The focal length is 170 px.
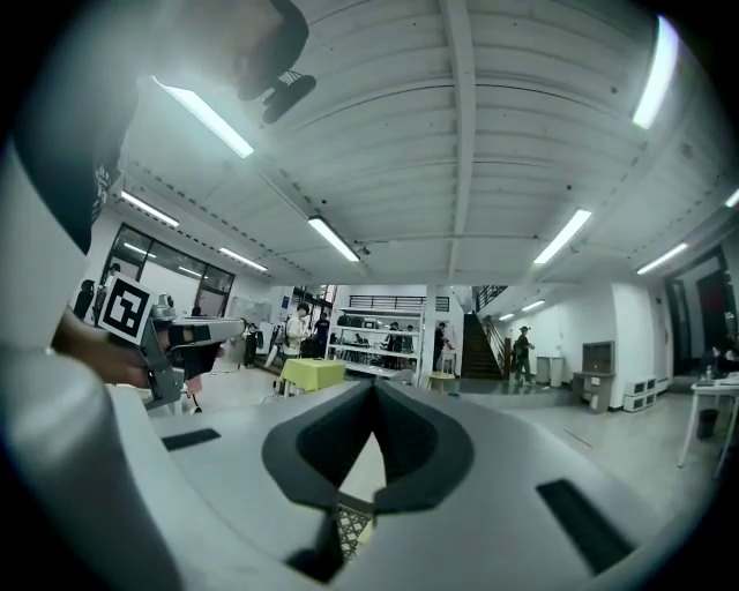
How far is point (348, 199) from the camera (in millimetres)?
2005

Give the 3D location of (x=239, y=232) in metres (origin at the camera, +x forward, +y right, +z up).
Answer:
(2.828, -2.609, 1.252)

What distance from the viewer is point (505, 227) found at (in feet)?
6.55

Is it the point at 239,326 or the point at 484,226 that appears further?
the point at 484,226

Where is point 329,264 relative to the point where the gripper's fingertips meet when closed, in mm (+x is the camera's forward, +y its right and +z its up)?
(3969, -1028, 808)

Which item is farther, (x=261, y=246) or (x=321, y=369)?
(x=261, y=246)

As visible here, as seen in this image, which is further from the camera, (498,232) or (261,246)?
(261,246)

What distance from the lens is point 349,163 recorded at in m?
1.50

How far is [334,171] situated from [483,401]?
14.065ft

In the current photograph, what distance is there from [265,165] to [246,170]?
14.53 inches

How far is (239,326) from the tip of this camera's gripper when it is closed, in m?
0.21

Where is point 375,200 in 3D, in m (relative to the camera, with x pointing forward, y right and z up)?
(1.991, 0.035, 1.184)

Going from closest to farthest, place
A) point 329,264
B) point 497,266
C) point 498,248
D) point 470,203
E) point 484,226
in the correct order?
point 470,203 < point 484,226 < point 498,248 < point 497,266 < point 329,264

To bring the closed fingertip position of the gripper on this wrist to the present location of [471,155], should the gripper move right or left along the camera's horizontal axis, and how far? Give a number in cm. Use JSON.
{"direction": "right", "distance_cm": 79.3}

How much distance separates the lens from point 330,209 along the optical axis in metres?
2.21

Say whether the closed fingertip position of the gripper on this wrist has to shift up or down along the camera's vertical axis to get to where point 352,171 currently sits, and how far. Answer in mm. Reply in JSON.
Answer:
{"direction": "up", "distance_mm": 1366}

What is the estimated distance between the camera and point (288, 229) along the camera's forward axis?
272.9cm

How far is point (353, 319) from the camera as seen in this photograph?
3691mm

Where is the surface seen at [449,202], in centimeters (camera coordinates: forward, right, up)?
(185.1, 91.7, 112.5)

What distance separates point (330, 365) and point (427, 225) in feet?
8.30

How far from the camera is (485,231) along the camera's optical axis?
7.116 feet

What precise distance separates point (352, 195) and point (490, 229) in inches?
75.37

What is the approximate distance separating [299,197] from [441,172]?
166.1cm

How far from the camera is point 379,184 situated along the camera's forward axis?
1.74 metres

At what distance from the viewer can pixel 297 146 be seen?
1294 mm

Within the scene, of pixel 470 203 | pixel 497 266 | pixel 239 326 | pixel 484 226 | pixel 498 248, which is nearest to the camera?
pixel 239 326

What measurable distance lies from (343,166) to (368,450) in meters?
2.98
